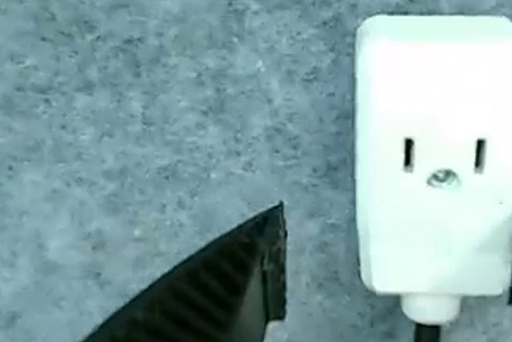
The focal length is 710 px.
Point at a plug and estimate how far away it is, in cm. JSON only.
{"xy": [446, 81], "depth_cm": 11.1}
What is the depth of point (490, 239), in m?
0.12
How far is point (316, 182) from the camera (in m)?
0.14
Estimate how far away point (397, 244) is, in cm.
12.5
